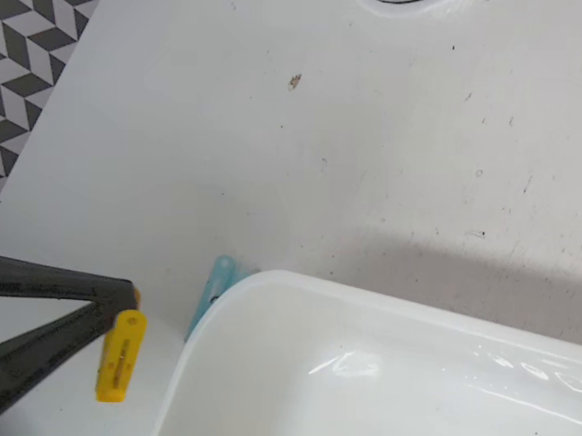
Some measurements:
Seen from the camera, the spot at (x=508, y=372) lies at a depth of 21.2 centimetres.
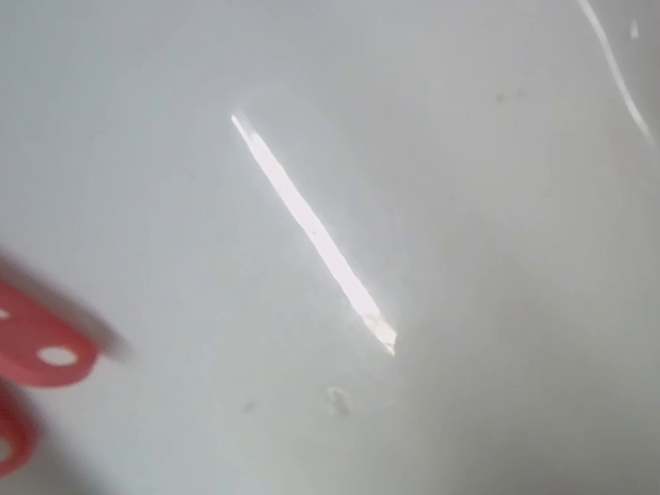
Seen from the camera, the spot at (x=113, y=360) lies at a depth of 9.7 centimetres.
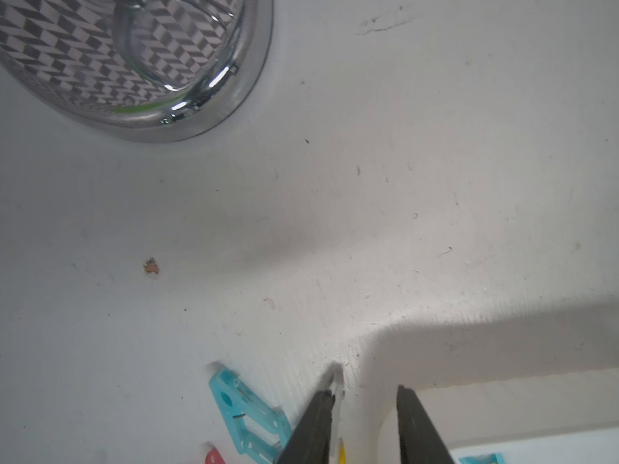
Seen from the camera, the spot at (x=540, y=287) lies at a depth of 17.0 centimetres.
